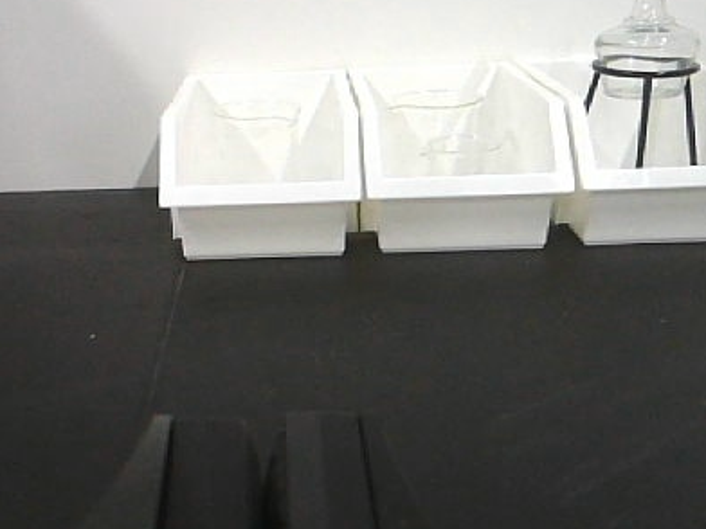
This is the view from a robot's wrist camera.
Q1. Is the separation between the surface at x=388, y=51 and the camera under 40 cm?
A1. no

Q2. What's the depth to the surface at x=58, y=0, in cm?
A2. The camera is 81.8 cm from the surface at x=58, y=0.

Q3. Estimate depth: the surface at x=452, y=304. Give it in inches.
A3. 24.6 in or so.

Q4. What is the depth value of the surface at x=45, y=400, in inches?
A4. About 19.9 in from the camera.

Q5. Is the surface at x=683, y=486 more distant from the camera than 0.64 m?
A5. no

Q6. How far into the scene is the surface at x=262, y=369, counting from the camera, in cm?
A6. Looks like 54.0 cm.

